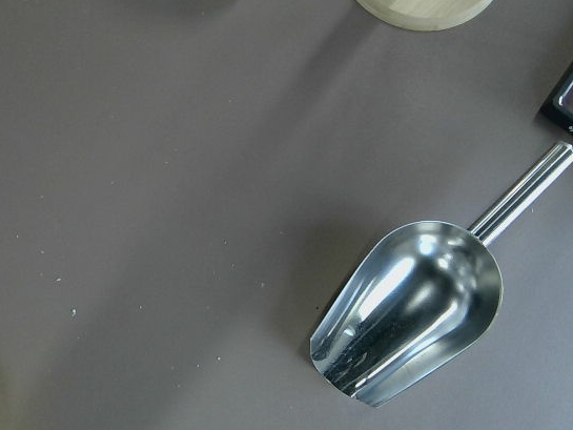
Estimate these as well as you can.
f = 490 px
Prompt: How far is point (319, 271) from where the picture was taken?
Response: 37.6cm

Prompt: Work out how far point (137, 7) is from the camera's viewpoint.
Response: 39.6cm

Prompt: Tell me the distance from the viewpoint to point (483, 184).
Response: 39.5cm

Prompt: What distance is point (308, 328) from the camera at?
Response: 36.9cm

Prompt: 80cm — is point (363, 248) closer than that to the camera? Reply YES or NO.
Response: YES

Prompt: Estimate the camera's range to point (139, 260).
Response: 36.7cm

